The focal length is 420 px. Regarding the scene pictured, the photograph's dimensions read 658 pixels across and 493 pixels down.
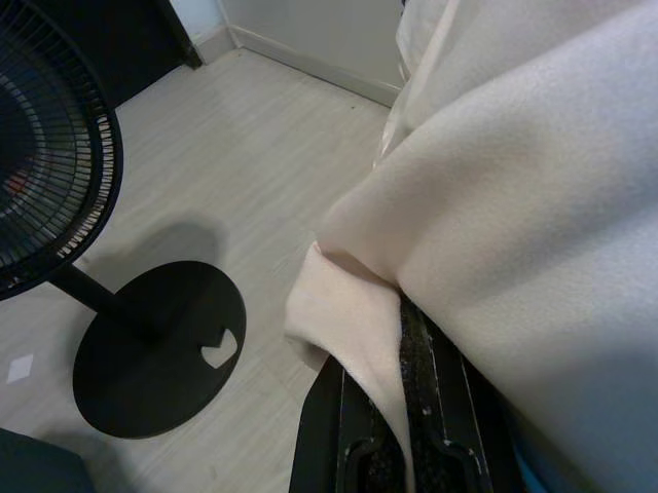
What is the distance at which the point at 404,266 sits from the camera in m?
0.08

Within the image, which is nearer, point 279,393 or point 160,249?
point 279,393

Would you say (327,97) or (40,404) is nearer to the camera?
(40,404)

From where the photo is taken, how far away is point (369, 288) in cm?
8.2

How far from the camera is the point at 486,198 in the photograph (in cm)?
6.0

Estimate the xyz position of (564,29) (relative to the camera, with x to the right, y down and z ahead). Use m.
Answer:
(0.035, -0.033, 0.063)

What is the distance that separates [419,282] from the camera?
7.1cm

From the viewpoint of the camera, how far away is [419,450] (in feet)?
0.20

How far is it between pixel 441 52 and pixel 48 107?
20.14 inches

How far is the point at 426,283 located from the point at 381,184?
1.8cm

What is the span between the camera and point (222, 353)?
28.14 inches

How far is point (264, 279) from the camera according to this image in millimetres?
783

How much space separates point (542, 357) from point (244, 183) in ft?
3.08

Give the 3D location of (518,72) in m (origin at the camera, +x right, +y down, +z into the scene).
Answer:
(0.027, -0.025, 0.060)

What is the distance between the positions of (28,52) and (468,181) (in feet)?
1.80

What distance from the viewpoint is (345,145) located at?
3.031 ft

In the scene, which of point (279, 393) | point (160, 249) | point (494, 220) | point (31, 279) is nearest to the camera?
point (494, 220)

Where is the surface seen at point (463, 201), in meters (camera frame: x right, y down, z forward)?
(0.019, -0.007, 0.063)

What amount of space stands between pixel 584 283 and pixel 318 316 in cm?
4.5

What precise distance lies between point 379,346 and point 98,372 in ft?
2.74

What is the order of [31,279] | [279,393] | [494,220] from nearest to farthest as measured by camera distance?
[494,220] → [31,279] → [279,393]

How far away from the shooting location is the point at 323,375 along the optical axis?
2.84 inches

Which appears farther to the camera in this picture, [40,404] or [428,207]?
[40,404]
